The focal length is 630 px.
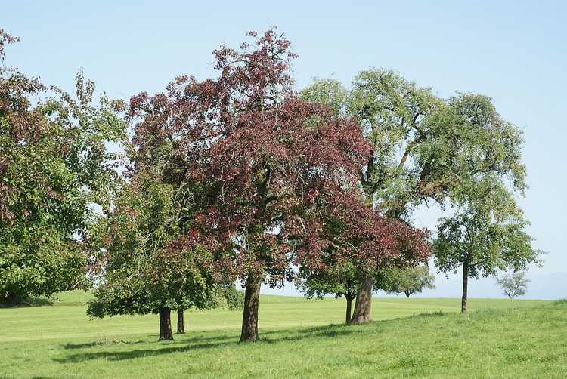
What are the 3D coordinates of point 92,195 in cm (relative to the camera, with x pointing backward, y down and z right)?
(-2367, 24, -713)

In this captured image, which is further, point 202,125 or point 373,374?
point 202,125

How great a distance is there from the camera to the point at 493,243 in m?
52.2

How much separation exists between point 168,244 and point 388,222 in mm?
12666

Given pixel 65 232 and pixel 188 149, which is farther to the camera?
pixel 188 149

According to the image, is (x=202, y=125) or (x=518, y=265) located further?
(x=518, y=265)

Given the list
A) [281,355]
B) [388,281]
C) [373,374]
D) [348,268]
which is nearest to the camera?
[373,374]

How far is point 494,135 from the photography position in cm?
5084

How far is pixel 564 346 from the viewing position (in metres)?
23.4

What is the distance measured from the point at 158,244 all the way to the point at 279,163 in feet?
26.5

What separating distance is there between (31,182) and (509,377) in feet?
55.1

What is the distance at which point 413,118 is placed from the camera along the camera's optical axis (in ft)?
168

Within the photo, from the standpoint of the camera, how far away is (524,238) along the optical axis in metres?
52.5

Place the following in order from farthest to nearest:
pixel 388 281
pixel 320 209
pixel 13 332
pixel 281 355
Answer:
pixel 13 332 > pixel 388 281 > pixel 320 209 > pixel 281 355

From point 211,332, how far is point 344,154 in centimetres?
3414

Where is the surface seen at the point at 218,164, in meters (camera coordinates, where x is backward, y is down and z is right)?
(-32.22, -1.29, -3.32)

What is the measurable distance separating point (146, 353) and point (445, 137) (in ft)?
90.6

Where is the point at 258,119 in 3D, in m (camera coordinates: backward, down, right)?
(-33.31, -3.67, -1.33)

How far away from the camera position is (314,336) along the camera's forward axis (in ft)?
124

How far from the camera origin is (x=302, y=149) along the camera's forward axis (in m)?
33.2

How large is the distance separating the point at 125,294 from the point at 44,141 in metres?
11.7

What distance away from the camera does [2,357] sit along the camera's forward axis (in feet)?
138

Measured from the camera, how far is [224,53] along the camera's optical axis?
36.3 meters
